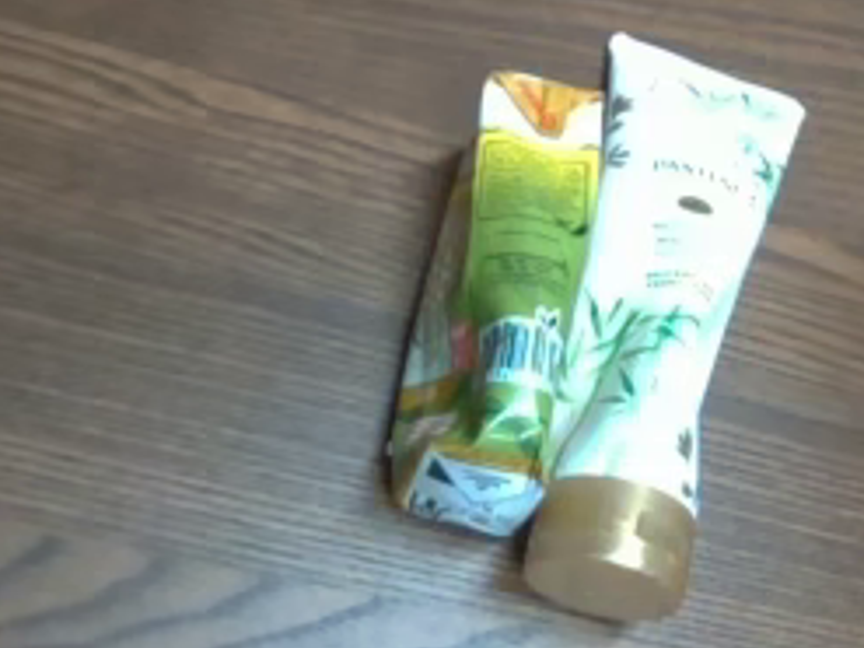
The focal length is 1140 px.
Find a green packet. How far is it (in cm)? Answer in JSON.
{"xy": [491, 401], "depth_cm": 30.5}
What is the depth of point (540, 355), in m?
0.31
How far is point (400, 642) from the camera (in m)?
0.34
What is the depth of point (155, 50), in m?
0.38
